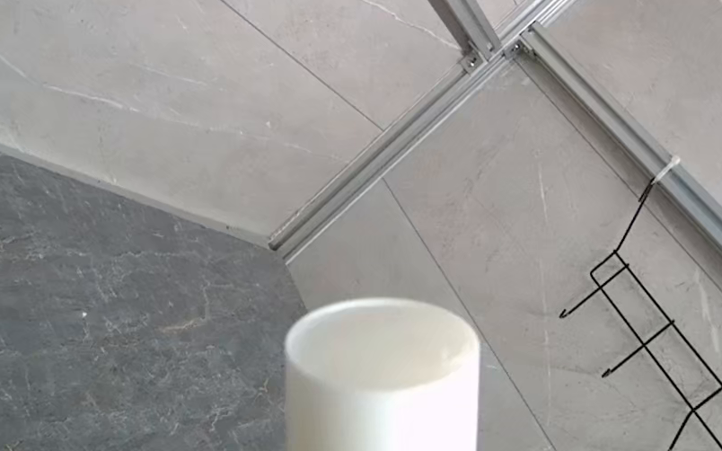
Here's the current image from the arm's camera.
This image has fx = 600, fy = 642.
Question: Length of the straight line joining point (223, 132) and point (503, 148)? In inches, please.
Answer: 14.9 inches

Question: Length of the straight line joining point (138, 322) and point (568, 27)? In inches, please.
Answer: 25.7 inches

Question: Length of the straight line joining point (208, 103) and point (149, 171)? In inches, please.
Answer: 4.1 inches

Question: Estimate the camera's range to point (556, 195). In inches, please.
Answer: 30.5 inches

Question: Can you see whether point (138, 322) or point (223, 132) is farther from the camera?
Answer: point (223, 132)

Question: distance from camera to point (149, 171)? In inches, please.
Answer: 27.8 inches

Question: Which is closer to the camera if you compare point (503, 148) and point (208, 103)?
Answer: point (208, 103)

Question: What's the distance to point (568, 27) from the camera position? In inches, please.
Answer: 32.2 inches

